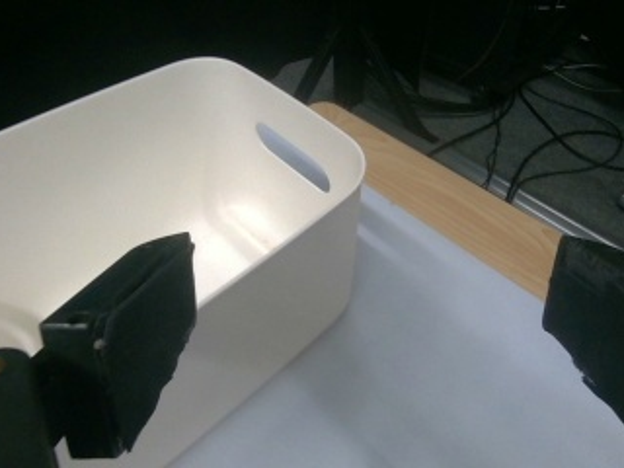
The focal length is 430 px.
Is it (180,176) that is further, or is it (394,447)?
(180,176)

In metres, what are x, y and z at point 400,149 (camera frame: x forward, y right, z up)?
(0.491, 0.104, 0.099)

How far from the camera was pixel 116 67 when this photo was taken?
111.7 centimetres

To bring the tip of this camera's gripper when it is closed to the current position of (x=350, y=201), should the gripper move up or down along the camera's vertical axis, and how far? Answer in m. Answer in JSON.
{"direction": "up", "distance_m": 0.023}

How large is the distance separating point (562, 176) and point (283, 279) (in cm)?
135.3

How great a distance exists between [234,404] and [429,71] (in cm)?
164.6

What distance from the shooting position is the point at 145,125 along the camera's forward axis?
12.46 inches

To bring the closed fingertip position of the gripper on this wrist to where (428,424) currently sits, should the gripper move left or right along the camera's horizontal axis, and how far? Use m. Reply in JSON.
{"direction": "right", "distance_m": 0.065}

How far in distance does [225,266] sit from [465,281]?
7.95 inches

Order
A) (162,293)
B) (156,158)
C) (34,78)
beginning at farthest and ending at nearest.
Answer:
(34,78) → (156,158) → (162,293)

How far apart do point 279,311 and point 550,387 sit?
0.668 ft

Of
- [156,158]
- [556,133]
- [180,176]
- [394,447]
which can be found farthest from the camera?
[556,133]

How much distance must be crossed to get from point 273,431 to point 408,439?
89 millimetres

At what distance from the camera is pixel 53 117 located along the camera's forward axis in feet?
0.89

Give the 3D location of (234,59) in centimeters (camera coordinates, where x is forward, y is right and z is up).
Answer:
(134.2, -24.1, 55.0)

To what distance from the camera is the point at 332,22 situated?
1.38 metres

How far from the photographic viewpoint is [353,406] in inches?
11.43

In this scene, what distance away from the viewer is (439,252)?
1.207 feet

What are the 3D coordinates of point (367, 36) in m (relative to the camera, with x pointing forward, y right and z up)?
(1.356, 0.180, 0.638)

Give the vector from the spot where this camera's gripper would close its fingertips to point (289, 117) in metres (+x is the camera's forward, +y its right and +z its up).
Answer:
(0.169, -0.027, 0.083)

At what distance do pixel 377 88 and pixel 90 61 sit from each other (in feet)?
3.02

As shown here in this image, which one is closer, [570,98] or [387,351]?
[387,351]

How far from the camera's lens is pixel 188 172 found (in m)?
0.36

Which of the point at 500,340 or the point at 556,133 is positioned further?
the point at 556,133

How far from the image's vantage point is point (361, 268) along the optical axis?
36.2 cm

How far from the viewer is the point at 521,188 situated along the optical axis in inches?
50.04

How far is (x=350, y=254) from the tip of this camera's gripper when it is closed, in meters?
0.15
